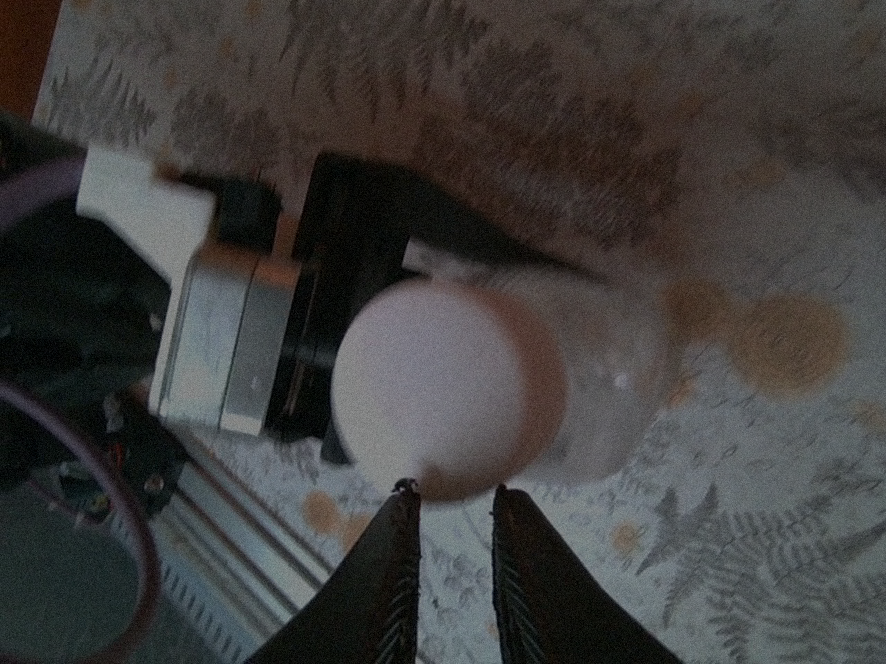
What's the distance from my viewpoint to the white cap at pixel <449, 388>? 9.1 cm
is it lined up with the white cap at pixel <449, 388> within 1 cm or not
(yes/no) no
